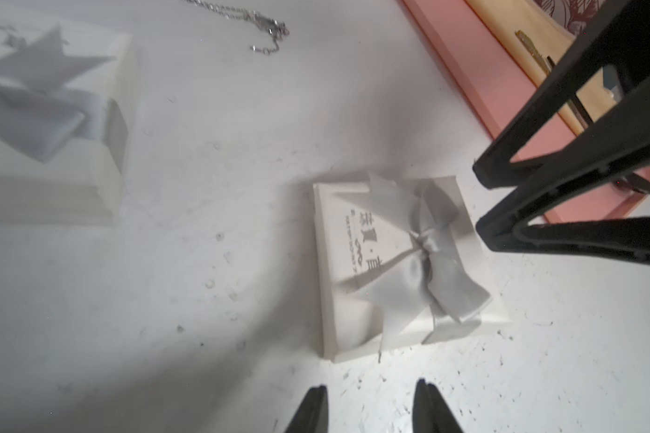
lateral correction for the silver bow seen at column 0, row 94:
11.8 cm left
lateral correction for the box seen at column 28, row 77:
11.7 cm left
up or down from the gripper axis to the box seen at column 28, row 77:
up
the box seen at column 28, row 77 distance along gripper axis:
5.4 cm
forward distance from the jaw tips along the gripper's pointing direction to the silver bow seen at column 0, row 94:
4.4 cm
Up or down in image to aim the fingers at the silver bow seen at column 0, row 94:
up
